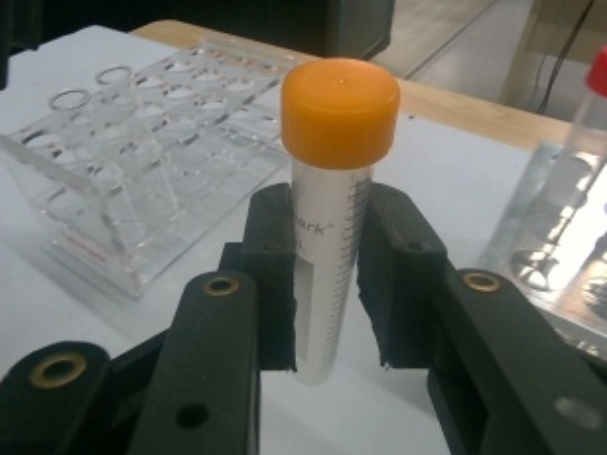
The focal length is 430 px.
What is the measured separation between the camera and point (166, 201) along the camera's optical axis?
22.7cm

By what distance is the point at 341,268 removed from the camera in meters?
0.094

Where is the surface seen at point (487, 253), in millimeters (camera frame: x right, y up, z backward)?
(66, -9, -155)

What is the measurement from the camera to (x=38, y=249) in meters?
0.250

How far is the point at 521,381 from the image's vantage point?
0.052 m

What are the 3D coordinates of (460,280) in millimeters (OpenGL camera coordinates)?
(27, -9, -75)

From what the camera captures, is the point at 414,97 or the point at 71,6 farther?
the point at 71,6

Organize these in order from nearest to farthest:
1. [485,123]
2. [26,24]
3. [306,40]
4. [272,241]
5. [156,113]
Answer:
[272,241]
[26,24]
[156,113]
[485,123]
[306,40]

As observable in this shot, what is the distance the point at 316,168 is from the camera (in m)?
0.072

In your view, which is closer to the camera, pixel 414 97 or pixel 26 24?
pixel 26 24

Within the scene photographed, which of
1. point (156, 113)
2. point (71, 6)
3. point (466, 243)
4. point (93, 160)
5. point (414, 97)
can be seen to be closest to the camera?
point (93, 160)

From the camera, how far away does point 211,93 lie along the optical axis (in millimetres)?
244

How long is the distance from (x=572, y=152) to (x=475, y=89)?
189.3 cm

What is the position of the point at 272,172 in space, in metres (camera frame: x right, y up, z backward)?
(-0.021, 0.038, -0.298)

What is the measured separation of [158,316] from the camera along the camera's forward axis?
0.218 m

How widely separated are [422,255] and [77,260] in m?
0.227

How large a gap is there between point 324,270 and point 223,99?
175 mm

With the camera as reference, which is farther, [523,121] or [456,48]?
[456,48]

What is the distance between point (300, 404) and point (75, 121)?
0.182 m

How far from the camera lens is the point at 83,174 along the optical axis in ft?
0.623

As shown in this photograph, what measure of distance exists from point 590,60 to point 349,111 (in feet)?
4.846

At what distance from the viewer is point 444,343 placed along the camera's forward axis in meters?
0.076
